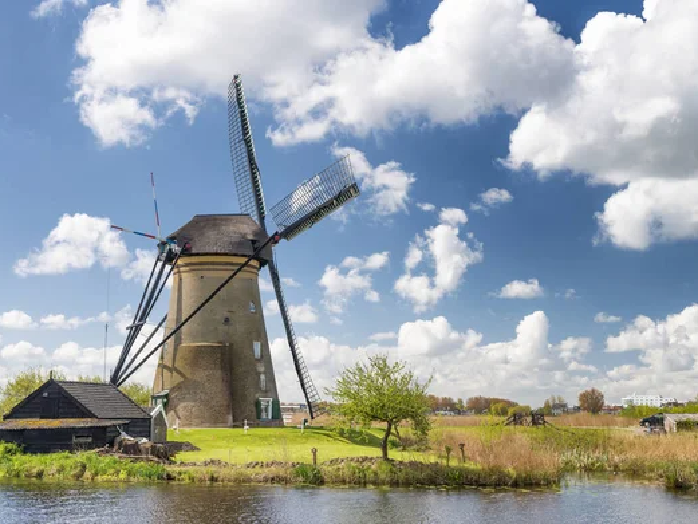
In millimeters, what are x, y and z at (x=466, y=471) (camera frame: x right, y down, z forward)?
(4131, 7324, 24676)

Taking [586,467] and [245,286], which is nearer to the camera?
[586,467]

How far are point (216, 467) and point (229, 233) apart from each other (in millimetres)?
18151

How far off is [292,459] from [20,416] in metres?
13.0

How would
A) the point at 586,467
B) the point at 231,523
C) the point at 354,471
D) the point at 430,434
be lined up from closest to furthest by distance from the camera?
1. the point at 231,523
2. the point at 354,471
3. the point at 586,467
4. the point at 430,434

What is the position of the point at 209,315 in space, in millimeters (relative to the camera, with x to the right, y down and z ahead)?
(-8157, 3142, 41400)

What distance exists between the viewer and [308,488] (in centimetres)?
2366

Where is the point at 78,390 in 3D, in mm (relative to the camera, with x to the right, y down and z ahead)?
(-12476, 5933, 32663)

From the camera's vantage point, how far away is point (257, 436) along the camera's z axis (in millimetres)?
36895

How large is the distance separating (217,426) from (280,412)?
16.5 feet

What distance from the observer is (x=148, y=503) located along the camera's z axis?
20.3 meters

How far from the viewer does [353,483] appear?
24.9 metres

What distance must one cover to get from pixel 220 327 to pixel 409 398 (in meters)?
17.4

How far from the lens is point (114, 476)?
26248 millimetres

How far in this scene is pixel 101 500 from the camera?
20.9 m

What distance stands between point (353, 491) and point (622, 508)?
27.1ft

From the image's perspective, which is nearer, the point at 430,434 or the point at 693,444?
the point at 693,444

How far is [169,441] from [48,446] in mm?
5622

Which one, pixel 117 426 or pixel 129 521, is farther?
pixel 117 426

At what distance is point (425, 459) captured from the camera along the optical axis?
97.7 feet

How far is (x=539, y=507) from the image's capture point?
66.6 ft

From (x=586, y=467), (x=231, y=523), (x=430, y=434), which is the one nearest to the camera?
(x=231, y=523)

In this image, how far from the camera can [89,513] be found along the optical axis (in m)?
18.7
